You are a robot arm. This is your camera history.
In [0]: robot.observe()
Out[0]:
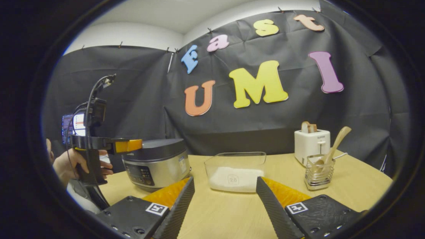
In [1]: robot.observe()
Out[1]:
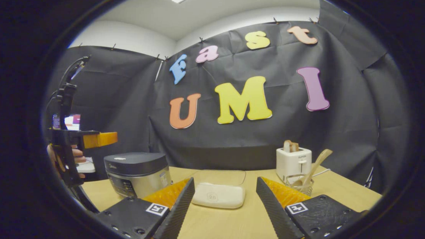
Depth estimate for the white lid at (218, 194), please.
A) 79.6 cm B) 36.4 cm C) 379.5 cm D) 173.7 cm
B
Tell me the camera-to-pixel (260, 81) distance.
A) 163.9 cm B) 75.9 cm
B
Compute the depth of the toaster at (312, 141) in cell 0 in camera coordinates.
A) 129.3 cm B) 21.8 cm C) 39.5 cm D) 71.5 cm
C
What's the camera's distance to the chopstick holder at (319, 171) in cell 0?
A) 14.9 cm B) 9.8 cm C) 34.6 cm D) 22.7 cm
D
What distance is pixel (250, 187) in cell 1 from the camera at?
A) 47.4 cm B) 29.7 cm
A
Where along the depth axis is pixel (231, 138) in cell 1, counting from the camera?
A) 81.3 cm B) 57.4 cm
A
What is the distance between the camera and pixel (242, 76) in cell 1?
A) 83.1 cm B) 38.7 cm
A
